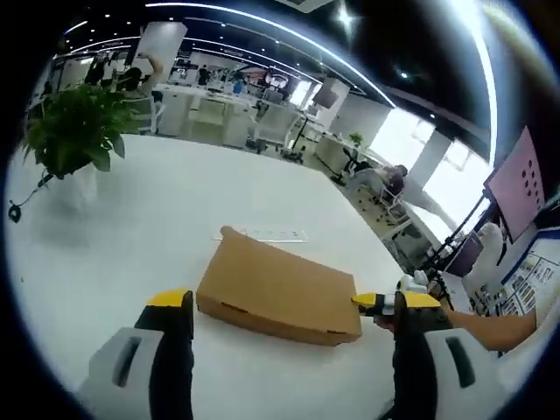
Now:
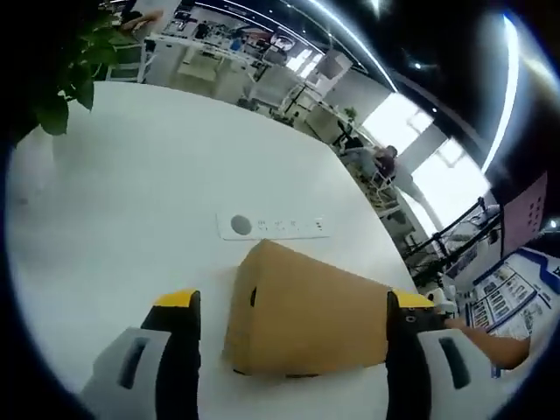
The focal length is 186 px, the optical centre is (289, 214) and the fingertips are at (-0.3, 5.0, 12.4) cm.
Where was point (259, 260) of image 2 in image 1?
[223, 248]
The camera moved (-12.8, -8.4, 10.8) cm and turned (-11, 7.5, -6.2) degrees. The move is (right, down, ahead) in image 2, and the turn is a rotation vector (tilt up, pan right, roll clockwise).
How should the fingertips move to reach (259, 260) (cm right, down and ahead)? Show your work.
Same point in image 1: (223, 248)
Lens distortion: small
With the camera's turn undone = (223, 248) rotated by (11, -7.5, 6.2) degrees = (194, 204)
Shift in x = 194 − 259 = -65 px
Pixels from centre = 194 − 289 = -95 px
Depth = (focal length × move right − pixels from centre × move ahead) ÷ shift = (186 × (-12.8) − (-95) × 10.8) ÷ (-65) = (-2380.8 − (-1026)) ÷ (-65) = -1354.8 ÷ (-65) = 20.8 cm
Right of the camera ≈ -3.5 cm
Down from the camera ≈ 5.3 cm
Offset = (right, down, depth) − fingertips = (-3.5, 5.3, 20.8) − (-0.3, 5.0, 12.4) = (-3.2, 0.3, 8.4) cm
Between the fingers? no
